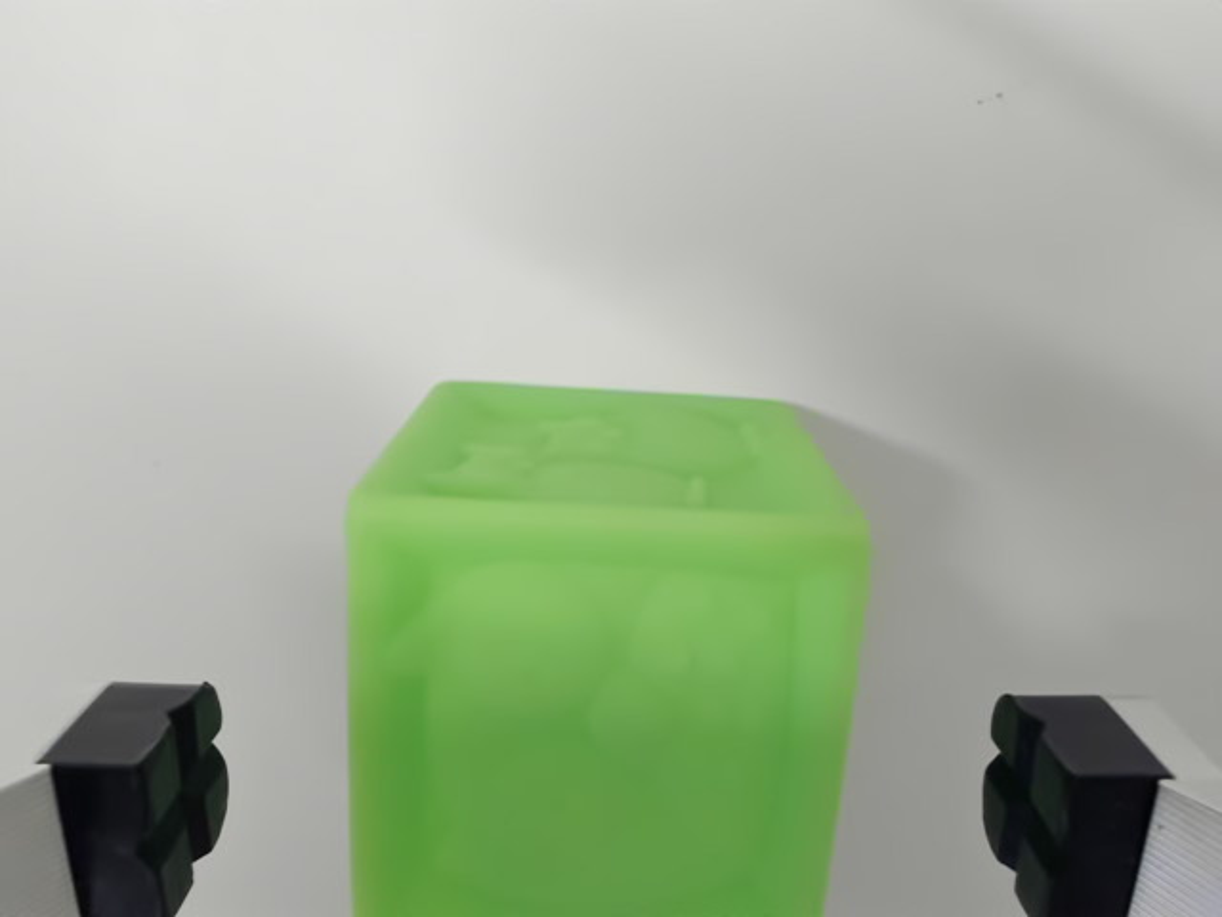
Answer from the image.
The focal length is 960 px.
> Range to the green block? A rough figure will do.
0.10 m
